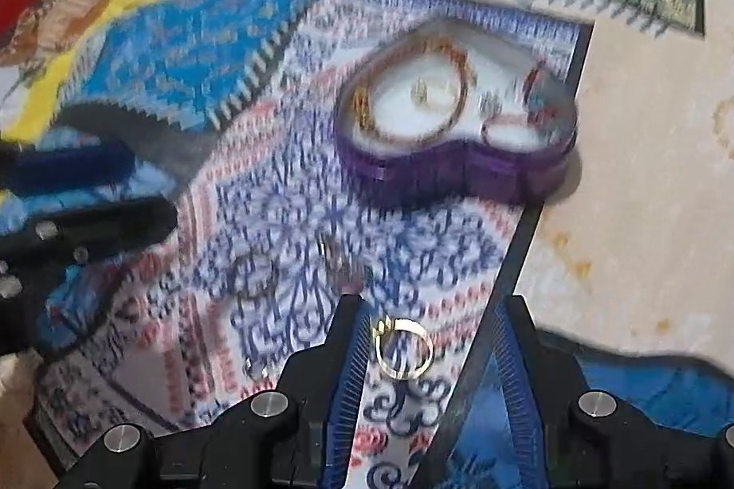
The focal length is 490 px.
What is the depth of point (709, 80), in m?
0.245
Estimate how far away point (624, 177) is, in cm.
21.0
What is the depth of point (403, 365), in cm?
15.9
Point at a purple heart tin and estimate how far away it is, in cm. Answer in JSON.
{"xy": [451, 107], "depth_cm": 21.1}
